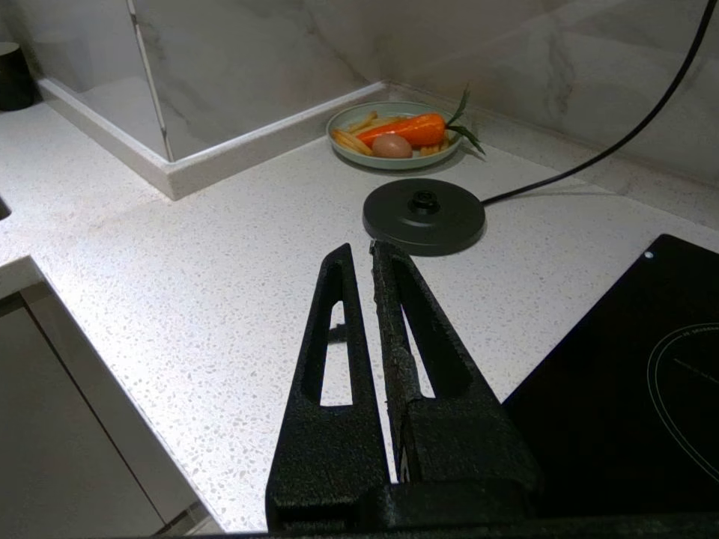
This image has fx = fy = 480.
Quick sanity check: pixel (13, 169) more than 100 centimetres out from the camera? (yes/no)
no

Say the depth of pixel (678, 222). Use centimetres. Use a full sentence.
From the look of it, pixel (678, 222) is 56.9 centimetres from the camera.

How far into the scene is pixel (259, 329), counting from the camera? Use centimetres. Use a full sentence.
The image puts pixel (259, 329) at a depth of 43.8 centimetres.

For pixel (313, 134) and pixel (553, 340), whose distance to the camera is larger? Use a full sentence.
Between pixel (313, 134) and pixel (553, 340), the more distant from the lens is pixel (313, 134).

How much more distant from the viewpoint is pixel (28, 371) than pixel (276, 406)? Use centimetres. Use a full sentence.
The range offset of pixel (28, 371) beyond pixel (276, 406) is 22.0 centimetres.

